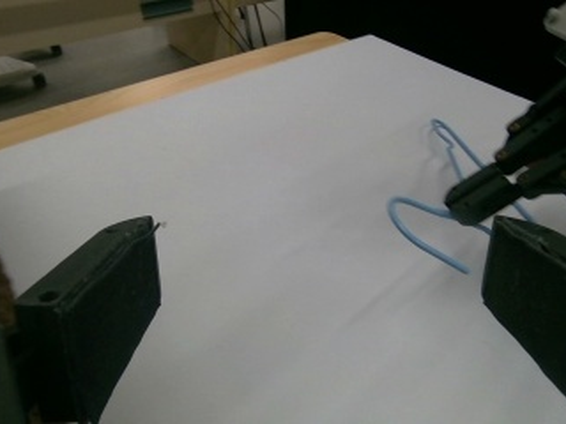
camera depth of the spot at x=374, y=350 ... 25.2 centimetres
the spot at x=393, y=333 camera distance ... 26.2 centimetres
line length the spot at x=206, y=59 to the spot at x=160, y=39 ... 44.2 centimetres
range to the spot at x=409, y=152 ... 41.6 centimetres
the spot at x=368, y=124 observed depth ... 45.3 centimetres
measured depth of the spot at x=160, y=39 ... 207.6 centimetres
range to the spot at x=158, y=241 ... 30.9 centimetres
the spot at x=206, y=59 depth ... 182.8 centimetres
